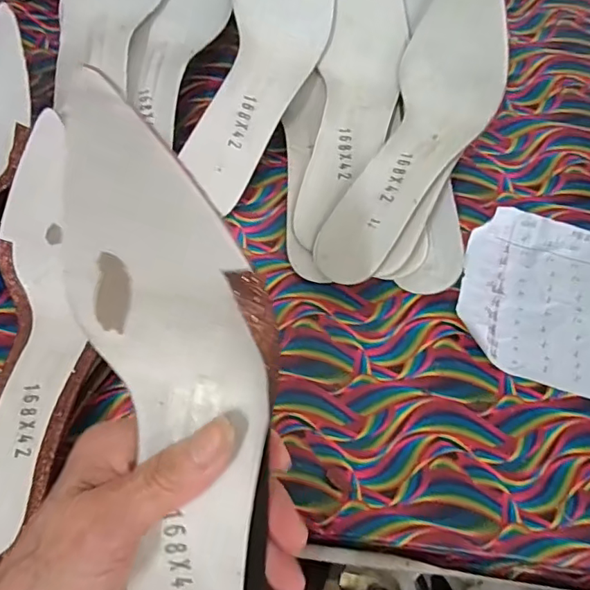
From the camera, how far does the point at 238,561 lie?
0.220 m

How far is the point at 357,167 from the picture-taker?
0.392 metres

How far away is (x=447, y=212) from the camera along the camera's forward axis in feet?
1.256

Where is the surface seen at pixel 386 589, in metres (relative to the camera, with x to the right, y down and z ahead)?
(0.158, 0.509, 0.906)

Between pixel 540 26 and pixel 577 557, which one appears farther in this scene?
pixel 540 26

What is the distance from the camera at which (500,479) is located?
1.112 feet

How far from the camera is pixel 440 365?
0.362 m

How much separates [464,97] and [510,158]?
0.078 metres

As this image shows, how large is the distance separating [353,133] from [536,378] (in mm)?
222

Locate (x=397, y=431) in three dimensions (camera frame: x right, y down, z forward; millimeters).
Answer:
(68, 91, 349)

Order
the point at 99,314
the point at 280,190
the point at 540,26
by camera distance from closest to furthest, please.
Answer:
the point at 99,314
the point at 280,190
the point at 540,26

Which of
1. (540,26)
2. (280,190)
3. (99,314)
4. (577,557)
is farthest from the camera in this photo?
(540,26)

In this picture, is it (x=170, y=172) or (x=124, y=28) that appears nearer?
(x=170, y=172)

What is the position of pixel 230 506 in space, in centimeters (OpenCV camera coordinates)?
(-2.7, 8.8, 21.8)

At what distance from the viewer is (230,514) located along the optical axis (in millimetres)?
219

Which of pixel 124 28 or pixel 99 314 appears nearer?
pixel 99 314

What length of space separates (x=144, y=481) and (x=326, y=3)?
1.231 ft

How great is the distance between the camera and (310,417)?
0.349m

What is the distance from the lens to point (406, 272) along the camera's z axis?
0.380 metres

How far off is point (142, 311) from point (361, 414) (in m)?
0.189

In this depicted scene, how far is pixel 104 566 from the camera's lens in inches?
7.62

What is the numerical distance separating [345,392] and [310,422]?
3.1 cm

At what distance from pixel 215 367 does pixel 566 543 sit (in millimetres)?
261
